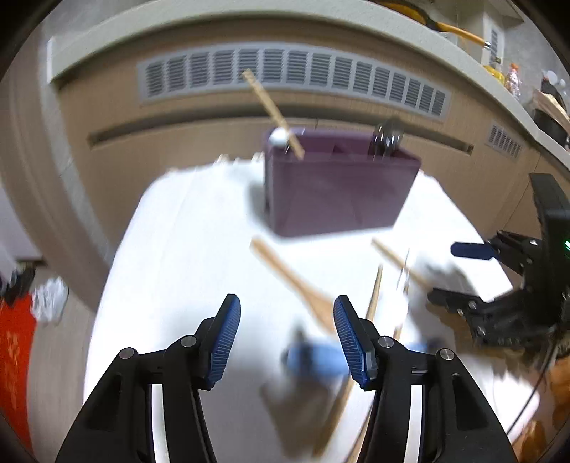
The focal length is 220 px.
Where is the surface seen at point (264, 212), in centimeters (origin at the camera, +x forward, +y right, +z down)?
(28.8, -2.8, -3.6)

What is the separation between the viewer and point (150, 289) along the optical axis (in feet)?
0.631

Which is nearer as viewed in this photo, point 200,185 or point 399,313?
point 399,313

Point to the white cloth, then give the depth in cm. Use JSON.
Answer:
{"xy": [200, 249], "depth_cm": 23.6}

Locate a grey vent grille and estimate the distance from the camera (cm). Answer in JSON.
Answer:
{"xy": [292, 71], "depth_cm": 26.3}

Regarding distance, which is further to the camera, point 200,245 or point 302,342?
point 200,245

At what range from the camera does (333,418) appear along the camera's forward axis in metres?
0.125

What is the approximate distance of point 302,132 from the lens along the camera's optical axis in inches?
9.48

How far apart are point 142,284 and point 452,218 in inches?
19.34

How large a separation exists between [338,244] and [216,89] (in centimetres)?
29.2

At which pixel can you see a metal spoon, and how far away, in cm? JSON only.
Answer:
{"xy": [386, 137], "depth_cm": 24.5}

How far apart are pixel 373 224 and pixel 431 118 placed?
0.304 metres

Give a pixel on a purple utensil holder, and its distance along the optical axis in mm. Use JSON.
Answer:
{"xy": [338, 188], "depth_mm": 213}

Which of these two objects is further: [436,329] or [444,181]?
[444,181]

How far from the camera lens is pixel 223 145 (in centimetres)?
34.1

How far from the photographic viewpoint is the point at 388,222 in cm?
27.3

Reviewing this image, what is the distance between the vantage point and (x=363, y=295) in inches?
8.21

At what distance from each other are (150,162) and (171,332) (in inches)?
12.45

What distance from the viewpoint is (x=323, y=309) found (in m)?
0.194

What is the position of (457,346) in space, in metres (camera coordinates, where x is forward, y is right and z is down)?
(0.161, 0.186, 0.115)

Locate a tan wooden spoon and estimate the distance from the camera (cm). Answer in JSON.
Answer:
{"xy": [295, 285], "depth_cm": 21.3}

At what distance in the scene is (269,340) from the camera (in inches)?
6.75

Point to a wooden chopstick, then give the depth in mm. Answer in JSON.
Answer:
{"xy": [272, 114], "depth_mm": 220}
